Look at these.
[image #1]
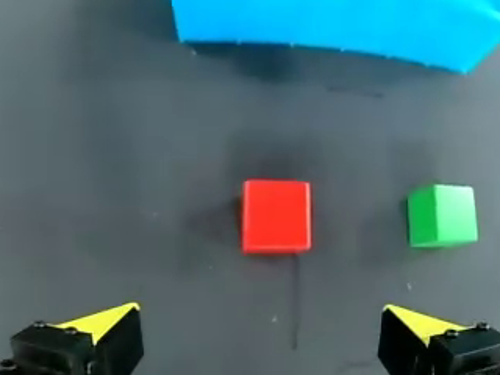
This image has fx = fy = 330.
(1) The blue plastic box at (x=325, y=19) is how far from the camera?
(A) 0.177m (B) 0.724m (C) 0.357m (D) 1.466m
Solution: (A)
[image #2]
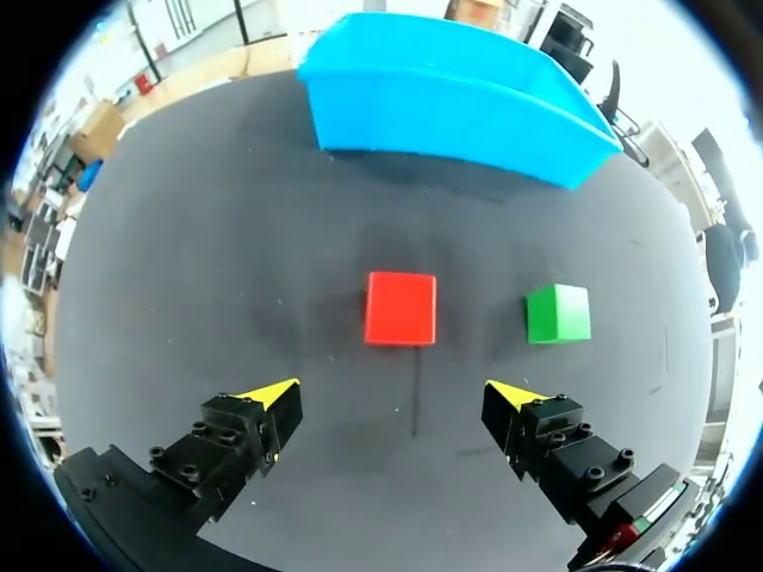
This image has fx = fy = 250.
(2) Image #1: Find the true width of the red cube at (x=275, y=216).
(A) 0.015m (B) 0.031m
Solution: (B)
